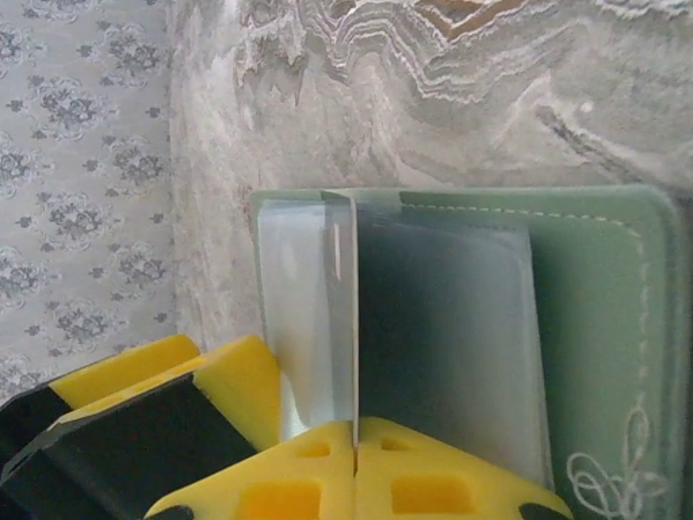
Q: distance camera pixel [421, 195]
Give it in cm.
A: 9.9 centimeters from the camera.
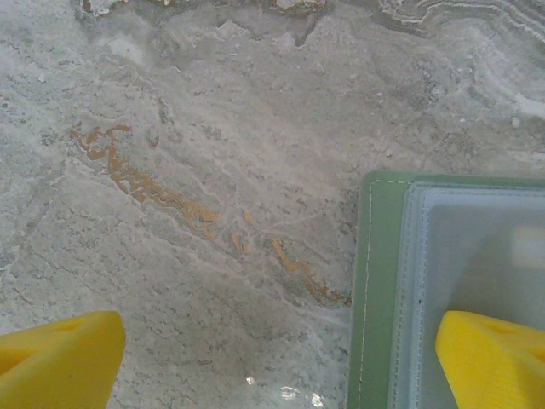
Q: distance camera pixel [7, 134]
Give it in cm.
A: 14.0 centimeters from the camera.
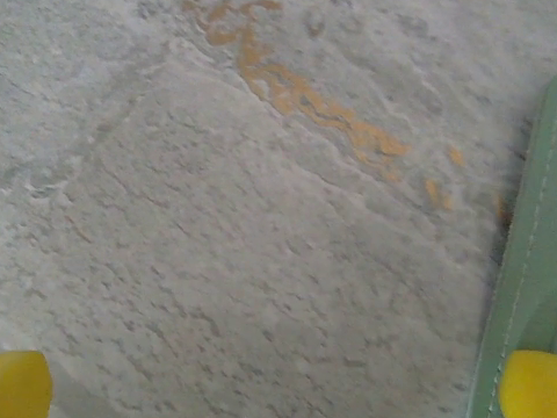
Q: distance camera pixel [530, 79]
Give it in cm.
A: 10.2 centimeters from the camera.
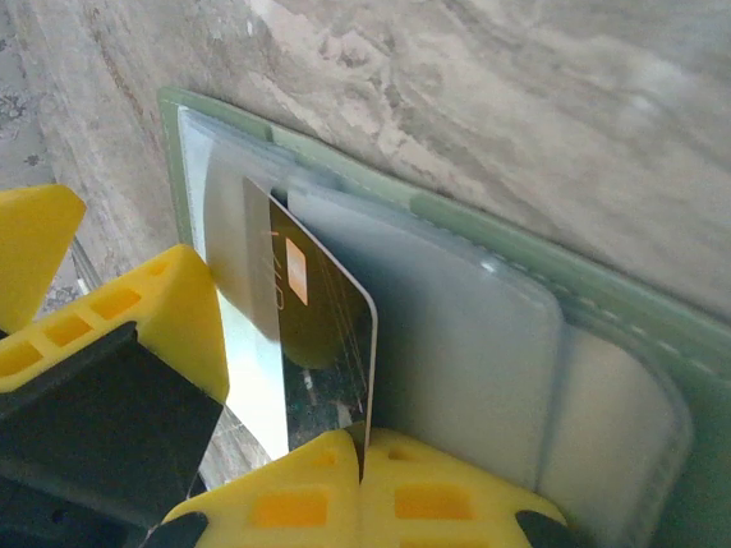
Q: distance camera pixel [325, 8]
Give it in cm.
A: 8.0 centimeters from the camera.
